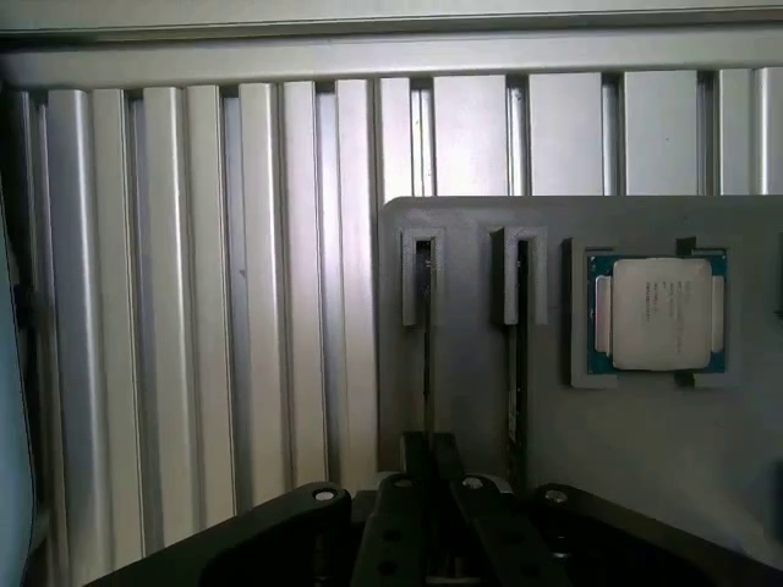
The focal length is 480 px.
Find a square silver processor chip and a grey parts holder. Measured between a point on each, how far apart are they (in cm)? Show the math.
Square silver processor chip: at (662, 296), depth: about 17.9 cm
Grey parts holder: at (680, 453), depth: about 19.4 cm
Difference across the image: about 6.6 cm
Depth difference = 19.4 - 17.9 = 1.5 cm
Distance = sqrt(difference across the image^2 + depth difference^2) = sqrt(6.6^2 + 1.5^2) = 6.8 cm
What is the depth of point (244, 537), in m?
0.08
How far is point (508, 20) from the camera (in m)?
0.20
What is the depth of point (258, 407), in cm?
20.3
